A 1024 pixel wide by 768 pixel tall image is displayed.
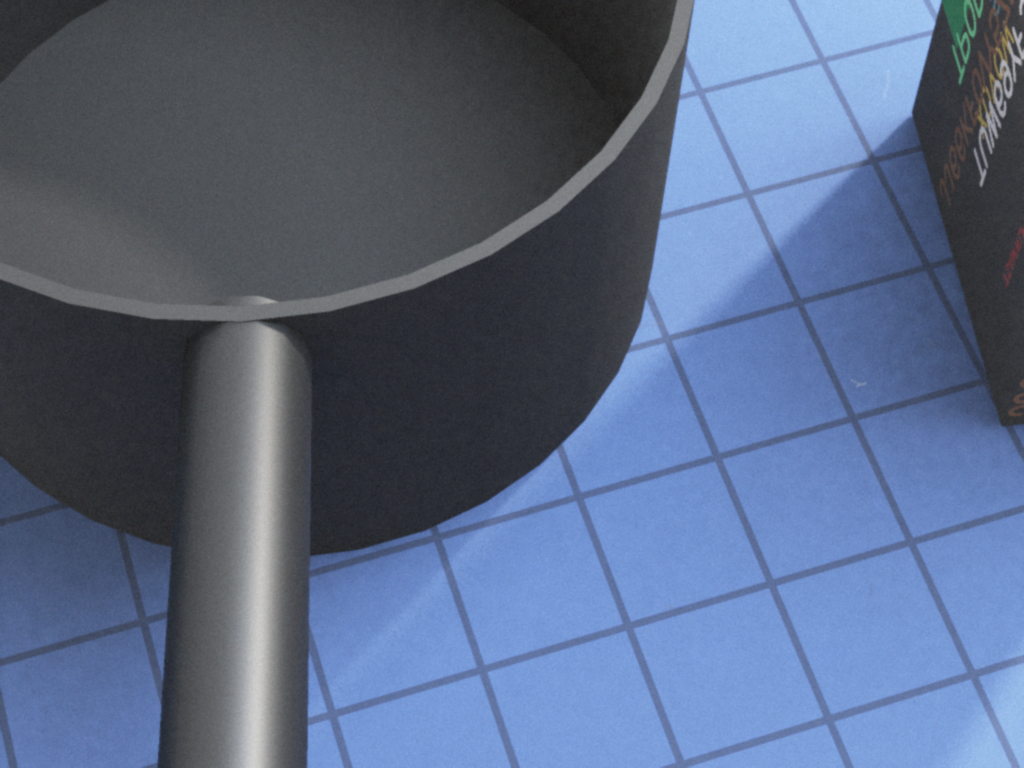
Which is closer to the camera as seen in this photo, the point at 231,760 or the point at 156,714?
the point at 231,760

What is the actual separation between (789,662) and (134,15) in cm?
22.0

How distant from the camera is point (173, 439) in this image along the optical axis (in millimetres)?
396

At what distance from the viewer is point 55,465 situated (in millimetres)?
428

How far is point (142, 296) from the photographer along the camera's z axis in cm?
46.8

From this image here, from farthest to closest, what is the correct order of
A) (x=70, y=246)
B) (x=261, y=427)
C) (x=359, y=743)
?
(x=70, y=246) → (x=359, y=743) → (x=261, y=427)

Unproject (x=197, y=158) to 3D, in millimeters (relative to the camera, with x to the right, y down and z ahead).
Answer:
(-72, -52, 487)

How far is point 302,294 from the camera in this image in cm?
46.8

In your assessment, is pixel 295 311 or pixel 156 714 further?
pixel 156 714

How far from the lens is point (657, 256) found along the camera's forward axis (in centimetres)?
47.9

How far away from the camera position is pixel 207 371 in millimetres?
352

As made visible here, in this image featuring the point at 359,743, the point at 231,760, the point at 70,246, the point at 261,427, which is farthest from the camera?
the point at 70,246

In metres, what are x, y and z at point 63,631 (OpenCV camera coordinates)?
(-0.091, 0.050, 0.431)

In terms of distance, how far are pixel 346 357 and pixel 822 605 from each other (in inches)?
4.80

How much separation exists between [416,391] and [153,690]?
8.7cm

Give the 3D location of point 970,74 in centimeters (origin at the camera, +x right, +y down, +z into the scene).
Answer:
(9.7, -6.5, 45.0)

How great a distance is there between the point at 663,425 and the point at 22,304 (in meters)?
0.15

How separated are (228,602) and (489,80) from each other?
21.1 cm

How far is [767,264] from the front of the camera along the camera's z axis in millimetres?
478

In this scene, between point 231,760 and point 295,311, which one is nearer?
point 231,760

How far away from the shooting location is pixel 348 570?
1.439 ft

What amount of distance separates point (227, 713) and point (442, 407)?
0.355 feet

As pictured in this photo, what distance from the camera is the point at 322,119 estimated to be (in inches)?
19.42
